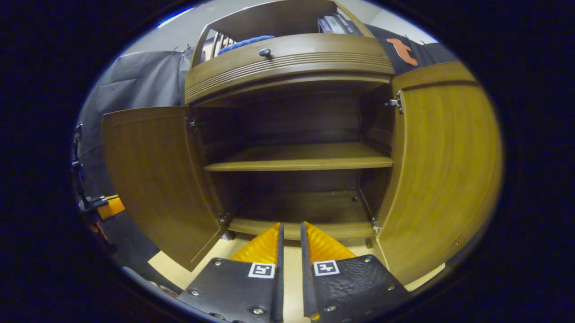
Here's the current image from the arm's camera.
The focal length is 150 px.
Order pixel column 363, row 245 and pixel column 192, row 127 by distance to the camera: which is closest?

pixel column 192, row 127

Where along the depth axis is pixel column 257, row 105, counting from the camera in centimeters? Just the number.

56.2

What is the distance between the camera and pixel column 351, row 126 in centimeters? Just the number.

52.3

